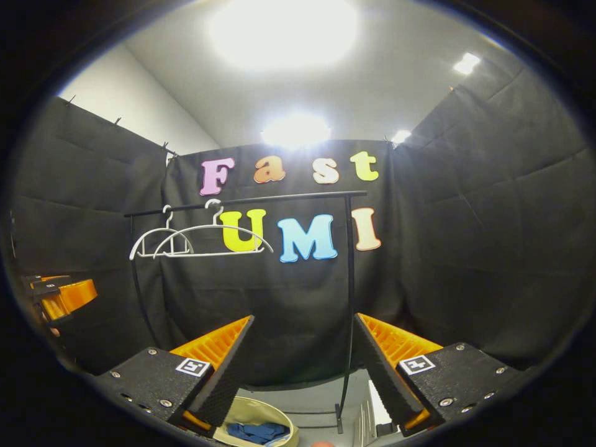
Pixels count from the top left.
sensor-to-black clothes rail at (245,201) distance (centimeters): 57.6
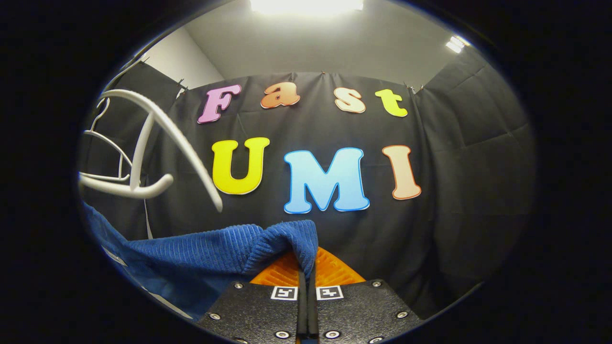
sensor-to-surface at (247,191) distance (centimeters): 61.3
